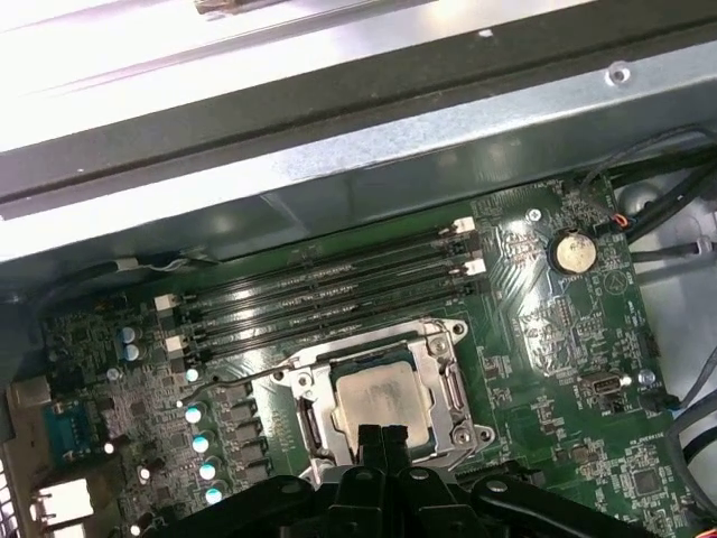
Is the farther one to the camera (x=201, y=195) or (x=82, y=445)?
(x=82, y=445)

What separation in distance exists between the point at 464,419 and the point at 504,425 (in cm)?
2.3

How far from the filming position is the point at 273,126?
0.256ft

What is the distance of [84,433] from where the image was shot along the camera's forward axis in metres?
0.223

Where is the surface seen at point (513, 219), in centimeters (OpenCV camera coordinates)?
(8.1, -2.8, 22.7)

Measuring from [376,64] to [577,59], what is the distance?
3.6 cm

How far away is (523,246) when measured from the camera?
0.227 meters

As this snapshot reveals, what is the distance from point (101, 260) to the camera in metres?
0.171

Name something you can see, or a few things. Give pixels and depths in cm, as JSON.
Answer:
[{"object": "cpu cover", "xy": [441, 346], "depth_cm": 21.9}, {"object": "coin battery", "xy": [574, 250], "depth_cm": 22.1}]

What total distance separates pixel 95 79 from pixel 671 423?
36.3cm

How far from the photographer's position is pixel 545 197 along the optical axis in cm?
22.7

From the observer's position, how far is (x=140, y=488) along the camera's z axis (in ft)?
0.738

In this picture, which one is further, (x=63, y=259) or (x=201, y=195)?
(x=63, y=259)

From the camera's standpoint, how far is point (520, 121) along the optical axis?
7.9cm

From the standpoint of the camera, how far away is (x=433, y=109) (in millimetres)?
79

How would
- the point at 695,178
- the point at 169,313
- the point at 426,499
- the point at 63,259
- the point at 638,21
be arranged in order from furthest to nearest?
1. the point at 695,178
2. the point at 169,313
3. the point at 63,259
4. the point at 426,499
5. the point at 638,21

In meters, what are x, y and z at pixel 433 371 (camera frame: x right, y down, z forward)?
(0.038, 0.048, 0.218)

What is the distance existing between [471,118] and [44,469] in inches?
9.51
